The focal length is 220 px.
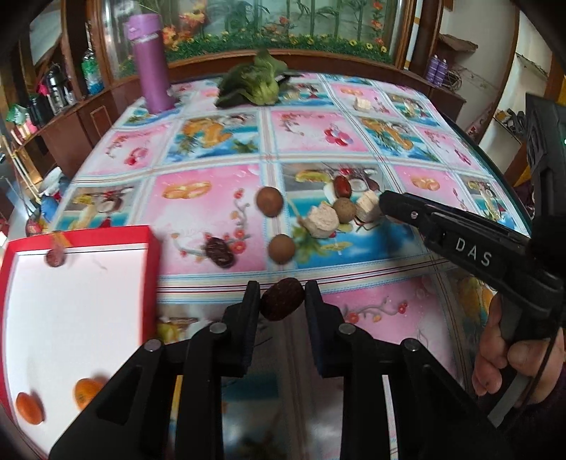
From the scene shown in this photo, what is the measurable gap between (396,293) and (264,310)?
110 millimetres

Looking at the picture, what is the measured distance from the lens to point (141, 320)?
10.8 cm

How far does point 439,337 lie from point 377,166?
7.97 inches

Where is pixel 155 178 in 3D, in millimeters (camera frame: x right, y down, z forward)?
(-146, -64, 219)

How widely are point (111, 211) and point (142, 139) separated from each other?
0.505ft

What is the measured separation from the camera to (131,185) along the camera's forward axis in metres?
0.21

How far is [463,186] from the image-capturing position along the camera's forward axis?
24.4cm

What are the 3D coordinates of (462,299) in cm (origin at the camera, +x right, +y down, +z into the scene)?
(17.4, 6.3, 14.6)

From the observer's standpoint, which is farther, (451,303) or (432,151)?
(432,151)

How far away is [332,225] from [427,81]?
1549 millimetres

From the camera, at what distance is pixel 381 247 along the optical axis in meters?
0.18

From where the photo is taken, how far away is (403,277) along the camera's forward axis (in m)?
0.16

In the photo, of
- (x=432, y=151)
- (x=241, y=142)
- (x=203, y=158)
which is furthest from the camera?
(x=432, y=151)

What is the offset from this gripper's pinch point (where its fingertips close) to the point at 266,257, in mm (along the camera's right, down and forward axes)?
(-11, -16, 39)

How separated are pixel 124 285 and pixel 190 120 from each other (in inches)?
10.90

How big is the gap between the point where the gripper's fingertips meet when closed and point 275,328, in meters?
0.03

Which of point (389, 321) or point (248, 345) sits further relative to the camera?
point (389, 321)

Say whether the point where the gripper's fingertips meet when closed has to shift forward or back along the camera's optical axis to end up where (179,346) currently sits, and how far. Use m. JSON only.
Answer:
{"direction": "back", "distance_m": 0.061}

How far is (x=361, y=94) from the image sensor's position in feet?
1.29

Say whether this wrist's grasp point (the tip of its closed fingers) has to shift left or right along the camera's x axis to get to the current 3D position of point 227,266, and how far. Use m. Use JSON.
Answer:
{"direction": "left", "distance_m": 0.040}

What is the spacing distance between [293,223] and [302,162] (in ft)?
0.28

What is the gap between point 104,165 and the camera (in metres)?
0.23

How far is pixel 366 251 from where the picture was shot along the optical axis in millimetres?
175

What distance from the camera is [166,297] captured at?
0.477 feet

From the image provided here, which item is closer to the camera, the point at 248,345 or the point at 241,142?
the point at 248,345

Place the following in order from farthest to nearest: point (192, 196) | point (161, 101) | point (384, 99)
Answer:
1. point (384, 99)
2. point (161, 101)
3. point (192, 196)

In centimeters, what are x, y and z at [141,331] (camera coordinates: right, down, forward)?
(-8.6, 6.0, 10.4)
